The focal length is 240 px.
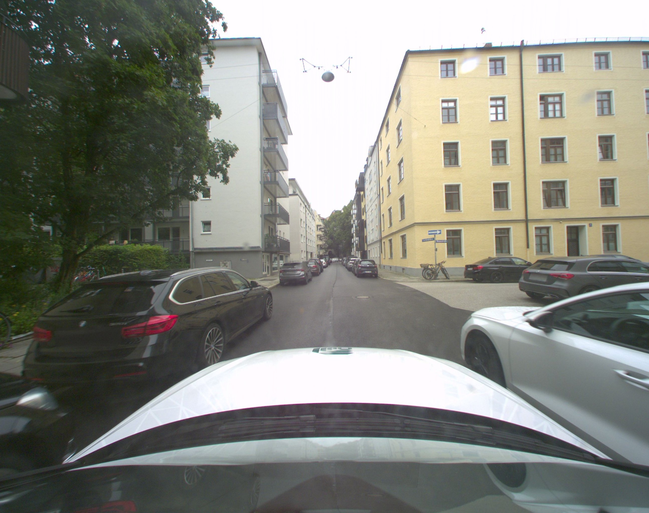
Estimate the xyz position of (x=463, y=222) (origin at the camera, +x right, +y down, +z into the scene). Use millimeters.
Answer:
(9830, -2337, 17713)

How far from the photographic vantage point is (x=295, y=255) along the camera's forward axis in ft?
135

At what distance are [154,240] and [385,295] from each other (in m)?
21.6

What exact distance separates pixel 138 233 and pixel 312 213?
41.8m

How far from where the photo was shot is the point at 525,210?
1764 cm

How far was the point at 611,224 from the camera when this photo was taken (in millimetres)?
17604

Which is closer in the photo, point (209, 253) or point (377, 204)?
point (209, 253)

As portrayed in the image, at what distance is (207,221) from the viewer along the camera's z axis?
1956 cm

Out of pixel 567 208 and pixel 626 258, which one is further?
pixel 567 208

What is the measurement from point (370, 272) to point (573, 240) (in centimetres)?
1514

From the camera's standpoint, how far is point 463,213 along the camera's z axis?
58.3 ft

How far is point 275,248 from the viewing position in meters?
20.1

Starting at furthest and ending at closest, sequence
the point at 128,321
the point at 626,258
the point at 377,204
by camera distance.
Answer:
1. the point at 377,204
2. the point at 626,258
3. the point at 128,321

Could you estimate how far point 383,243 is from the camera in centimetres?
2976

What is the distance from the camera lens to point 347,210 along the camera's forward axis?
76908 mm

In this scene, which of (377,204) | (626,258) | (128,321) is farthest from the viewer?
(377,204)

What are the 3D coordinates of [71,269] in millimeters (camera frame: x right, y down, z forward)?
(-7662, 422, 7222)

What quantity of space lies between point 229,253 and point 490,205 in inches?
791

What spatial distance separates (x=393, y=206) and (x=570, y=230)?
13.4 m

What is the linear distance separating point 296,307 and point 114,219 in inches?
228

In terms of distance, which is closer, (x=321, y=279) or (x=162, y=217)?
(x=162, y=217)

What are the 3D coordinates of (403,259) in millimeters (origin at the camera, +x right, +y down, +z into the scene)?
(6462, 376, 21025)

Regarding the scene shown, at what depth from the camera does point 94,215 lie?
263 inches
